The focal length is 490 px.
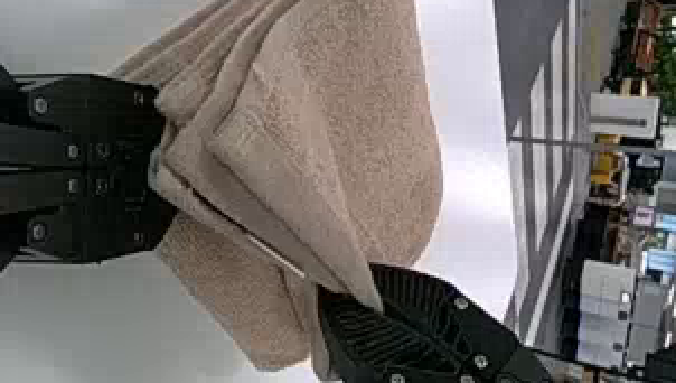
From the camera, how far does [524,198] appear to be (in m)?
4.572

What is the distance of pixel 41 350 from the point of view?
0.177m

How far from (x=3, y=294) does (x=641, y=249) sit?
851.9 centimetres

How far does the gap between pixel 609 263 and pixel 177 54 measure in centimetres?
844.2

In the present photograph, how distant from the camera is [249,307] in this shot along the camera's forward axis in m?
0.226

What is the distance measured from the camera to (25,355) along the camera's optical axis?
0.173 metres

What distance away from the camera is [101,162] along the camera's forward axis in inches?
5.66

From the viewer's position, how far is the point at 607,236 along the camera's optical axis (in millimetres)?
7362

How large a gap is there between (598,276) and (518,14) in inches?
204.54

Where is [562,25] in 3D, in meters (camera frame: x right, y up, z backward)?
(2.428, 1.790, -5.072)

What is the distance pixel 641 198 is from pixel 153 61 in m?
8.422

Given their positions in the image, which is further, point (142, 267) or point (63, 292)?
point (142, 267)

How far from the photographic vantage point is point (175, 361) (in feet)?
0.759

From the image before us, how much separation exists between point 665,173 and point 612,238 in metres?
1.272

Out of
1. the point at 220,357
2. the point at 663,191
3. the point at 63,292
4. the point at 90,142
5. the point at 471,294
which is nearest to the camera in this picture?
the point at 90,142

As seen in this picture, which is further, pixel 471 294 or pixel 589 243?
pixel 589 243

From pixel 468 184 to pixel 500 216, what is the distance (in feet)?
0.571

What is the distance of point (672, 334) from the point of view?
728.3 cm

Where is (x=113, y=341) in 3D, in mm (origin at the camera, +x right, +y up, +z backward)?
(-92, -61, -202)

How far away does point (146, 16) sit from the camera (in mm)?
189

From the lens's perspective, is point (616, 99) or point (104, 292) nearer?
point (104, 292)

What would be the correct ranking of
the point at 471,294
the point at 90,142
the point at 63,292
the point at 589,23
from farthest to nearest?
the point at 589,23
the point at 471,294
the point at 63,292
the point at 90,142

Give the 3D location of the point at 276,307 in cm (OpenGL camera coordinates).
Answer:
(-2.9, -5.4, -23.1)
